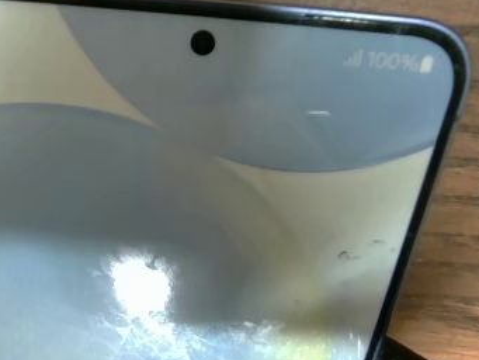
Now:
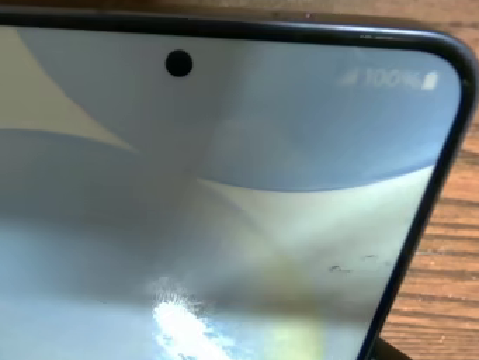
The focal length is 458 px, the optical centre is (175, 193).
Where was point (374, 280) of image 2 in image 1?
moved
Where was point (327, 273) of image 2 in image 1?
moved
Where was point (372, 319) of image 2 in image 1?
on the gripper
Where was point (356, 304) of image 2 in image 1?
moved
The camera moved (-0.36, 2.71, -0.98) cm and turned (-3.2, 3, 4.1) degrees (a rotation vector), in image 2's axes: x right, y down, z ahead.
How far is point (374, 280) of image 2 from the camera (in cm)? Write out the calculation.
Same point in image 1: it moved, so can't triangulate
Depth by eye: about 7.9 cm
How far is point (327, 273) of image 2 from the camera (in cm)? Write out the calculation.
Same point in image 1: it moved, so can't triangulate
Depth by eye: about 7.8 cm
